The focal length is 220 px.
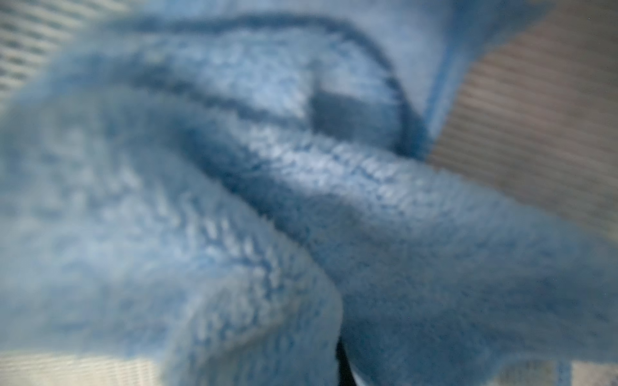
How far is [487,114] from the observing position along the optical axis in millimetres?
63

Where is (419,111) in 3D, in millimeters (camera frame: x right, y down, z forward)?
(32, -23, 62)

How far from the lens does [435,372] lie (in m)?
0.09

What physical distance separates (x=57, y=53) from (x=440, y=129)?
120mm

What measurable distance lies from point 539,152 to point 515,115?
15 mm

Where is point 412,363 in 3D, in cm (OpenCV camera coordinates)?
(4.1, 6.2, 8.6)

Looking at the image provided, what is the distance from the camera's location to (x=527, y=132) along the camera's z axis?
6.4 cm

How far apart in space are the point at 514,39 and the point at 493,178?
3.7 centimetres

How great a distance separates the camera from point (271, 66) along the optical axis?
2.21 inches

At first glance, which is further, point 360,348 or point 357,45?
point 360,348

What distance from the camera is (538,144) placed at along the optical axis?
0.07 m

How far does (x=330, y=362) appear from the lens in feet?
0.25

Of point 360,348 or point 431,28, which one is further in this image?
point 360,348

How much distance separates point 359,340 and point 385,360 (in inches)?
0.48

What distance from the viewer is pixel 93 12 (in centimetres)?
6.3

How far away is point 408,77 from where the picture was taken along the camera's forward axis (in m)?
0.06

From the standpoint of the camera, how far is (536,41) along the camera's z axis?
0.06 metres

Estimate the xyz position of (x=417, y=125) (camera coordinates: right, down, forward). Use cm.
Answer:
(3.2, -2.0, 6.4)
